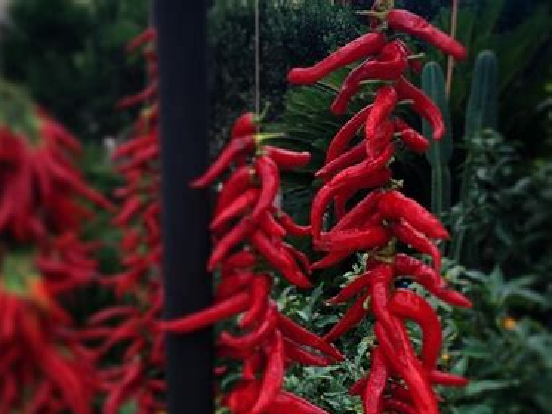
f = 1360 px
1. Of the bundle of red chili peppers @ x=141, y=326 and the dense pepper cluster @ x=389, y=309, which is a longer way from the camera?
The bundle of red chili peppers
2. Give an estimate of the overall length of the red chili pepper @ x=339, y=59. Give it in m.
~0.10 metres
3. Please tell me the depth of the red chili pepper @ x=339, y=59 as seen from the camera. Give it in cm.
~126 centimetres
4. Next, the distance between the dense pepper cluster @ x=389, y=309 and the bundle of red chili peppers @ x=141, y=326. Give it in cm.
~76 centimetres
